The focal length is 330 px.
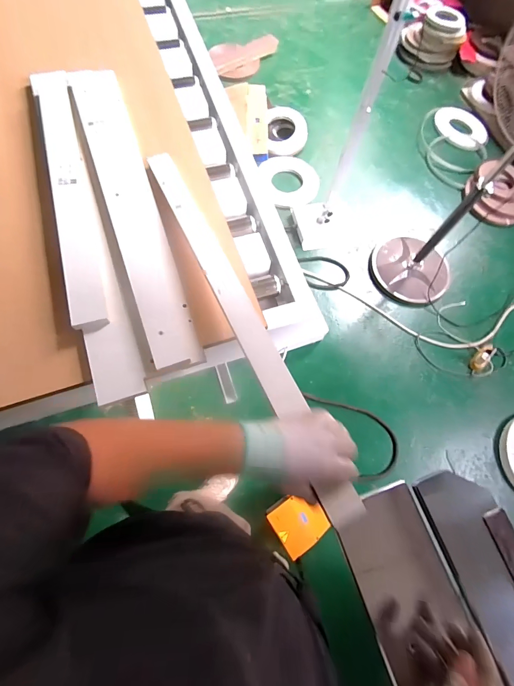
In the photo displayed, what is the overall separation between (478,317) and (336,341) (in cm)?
78.0

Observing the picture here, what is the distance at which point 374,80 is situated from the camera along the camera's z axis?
3.829ft

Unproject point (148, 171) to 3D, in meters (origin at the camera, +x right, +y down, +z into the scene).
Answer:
(-0.238, -0.377, 0.730)

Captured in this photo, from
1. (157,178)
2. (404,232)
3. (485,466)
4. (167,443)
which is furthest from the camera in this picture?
(404,232)

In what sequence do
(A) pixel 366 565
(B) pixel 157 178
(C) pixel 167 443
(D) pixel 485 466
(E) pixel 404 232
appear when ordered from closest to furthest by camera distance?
(C) pixel 167 443 < (A) pixel 366 565 < (B) pixel 157 178 < (D) pixel 485 466 < (E) pixel 404 232

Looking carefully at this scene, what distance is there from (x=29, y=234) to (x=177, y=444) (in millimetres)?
571

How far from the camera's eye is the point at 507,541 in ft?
1.638

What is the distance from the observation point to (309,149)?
6.670 feet

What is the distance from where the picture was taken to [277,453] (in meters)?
0.399

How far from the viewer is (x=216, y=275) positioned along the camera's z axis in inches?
23.10

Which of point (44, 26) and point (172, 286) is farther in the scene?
point (44, 26)

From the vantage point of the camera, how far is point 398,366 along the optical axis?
1.657m

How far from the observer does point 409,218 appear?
202.8cm

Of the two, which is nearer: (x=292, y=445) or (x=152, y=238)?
(x=292, y=445)

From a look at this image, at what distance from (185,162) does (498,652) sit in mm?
1077

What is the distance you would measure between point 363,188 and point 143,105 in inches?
70.54

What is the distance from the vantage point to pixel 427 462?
1.514 meters

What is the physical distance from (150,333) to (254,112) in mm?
2067

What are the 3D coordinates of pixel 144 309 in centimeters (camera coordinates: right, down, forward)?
(-20.0, -5.9, 59.1)

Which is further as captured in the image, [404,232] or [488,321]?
[404,232]

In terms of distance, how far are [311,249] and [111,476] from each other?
170.1cm

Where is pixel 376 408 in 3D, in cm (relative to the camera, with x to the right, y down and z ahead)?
(58.5, 31.9, 161.6)

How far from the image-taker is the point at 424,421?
1.571 m
